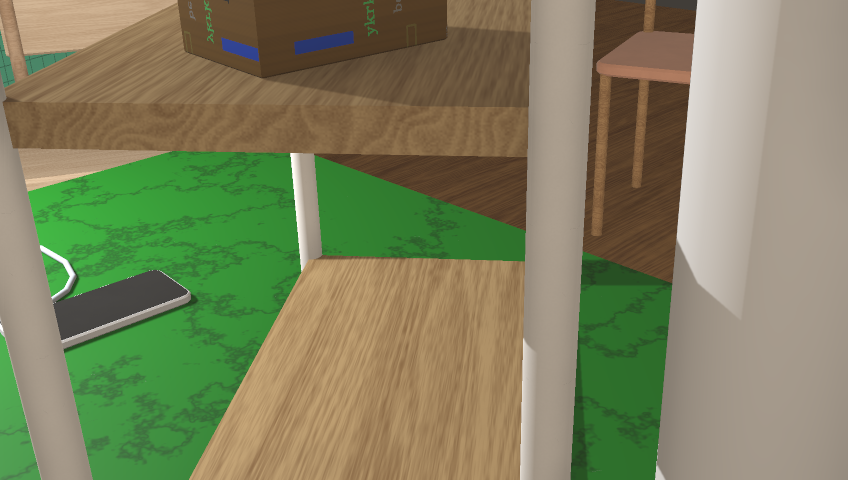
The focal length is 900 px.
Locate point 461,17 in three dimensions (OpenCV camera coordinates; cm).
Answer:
(1.9, -11.2, 45.3)

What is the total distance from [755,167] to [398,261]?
0.60m

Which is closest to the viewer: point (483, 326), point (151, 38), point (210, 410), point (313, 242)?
point (151, 38)

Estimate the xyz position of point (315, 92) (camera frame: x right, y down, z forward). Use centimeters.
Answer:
(-4.0, -5.4, 33.3)

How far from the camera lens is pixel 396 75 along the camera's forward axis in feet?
1.16

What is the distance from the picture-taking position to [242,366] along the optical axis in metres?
0.70

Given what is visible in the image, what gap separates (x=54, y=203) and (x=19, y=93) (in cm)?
72.7

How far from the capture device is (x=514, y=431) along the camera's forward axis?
58.8 centimetres

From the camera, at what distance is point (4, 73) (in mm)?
3397

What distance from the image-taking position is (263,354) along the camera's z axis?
682mm

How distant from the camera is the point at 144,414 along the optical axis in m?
0.65

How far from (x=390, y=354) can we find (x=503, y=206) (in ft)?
6.32

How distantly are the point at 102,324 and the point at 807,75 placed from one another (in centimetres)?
65.3

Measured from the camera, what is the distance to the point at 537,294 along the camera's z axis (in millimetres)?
328

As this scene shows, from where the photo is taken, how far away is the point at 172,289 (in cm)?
80.3

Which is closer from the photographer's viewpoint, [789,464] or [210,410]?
[789,464]

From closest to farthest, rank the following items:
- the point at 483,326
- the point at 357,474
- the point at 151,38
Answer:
the point at 151,38
the point at 357,474
the point at 483,326

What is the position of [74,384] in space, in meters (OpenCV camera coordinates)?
(-0.265, 0.110, 0.684)

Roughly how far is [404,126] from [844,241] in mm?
149

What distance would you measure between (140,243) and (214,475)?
1.368 feet

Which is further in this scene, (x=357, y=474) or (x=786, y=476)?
(x=357, y=474)

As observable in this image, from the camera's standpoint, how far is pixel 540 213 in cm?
31.5

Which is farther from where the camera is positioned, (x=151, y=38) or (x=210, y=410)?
(x=210, y=410)
